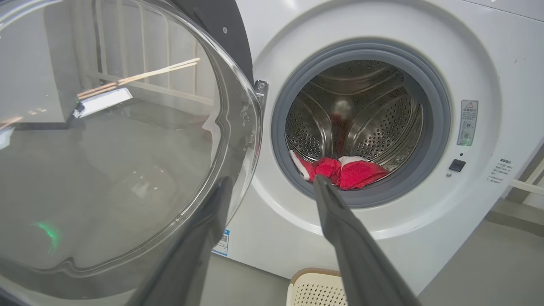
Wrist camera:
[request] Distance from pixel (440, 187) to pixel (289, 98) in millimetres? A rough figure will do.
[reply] 357 millimeters
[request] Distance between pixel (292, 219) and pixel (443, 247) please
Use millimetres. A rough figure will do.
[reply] 338 millimeters
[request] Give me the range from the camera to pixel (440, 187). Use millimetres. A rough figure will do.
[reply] 410 millimeters
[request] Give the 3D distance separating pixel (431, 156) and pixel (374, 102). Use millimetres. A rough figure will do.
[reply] 306 millimeters
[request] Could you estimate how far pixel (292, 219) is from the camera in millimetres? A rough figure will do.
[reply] 518 millimeters
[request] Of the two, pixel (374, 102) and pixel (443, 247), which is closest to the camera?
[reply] pixel (443, 247)
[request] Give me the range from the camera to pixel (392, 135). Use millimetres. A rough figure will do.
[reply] 670 millimeters
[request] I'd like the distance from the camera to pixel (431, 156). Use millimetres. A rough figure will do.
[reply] 390 millimeters
